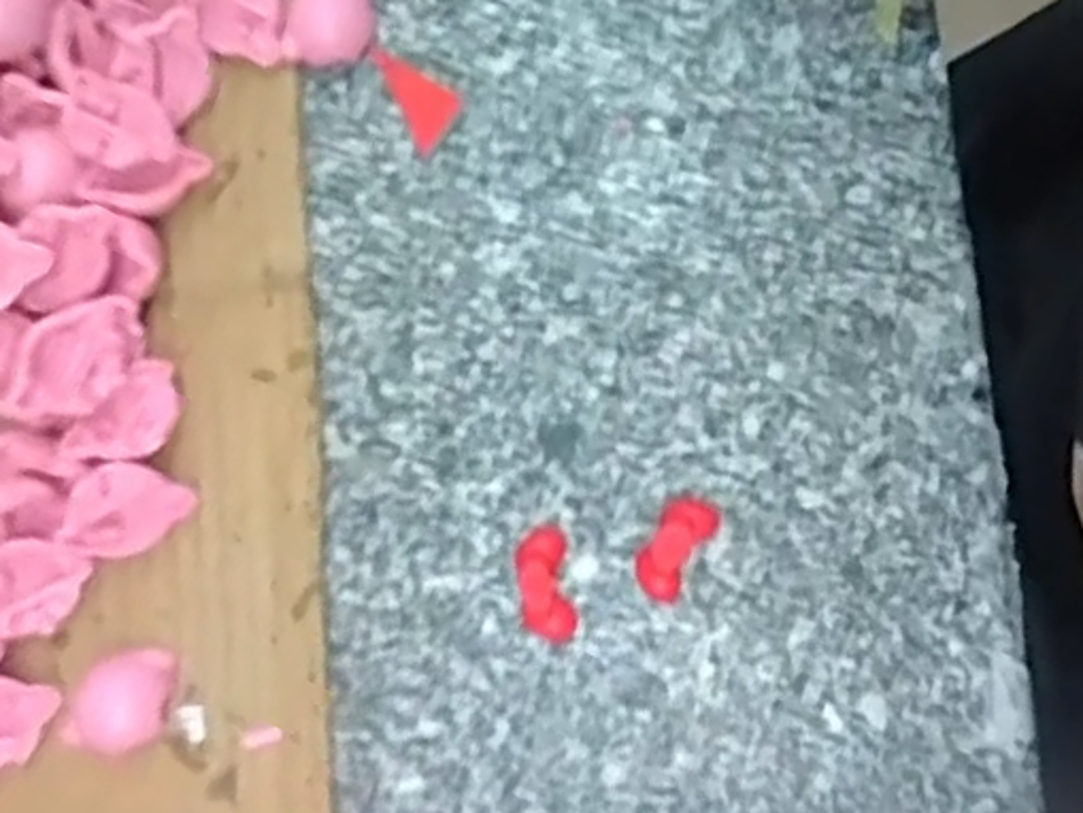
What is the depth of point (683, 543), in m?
0.365
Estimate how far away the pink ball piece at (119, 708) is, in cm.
36.4
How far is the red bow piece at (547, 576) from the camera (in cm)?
36.9
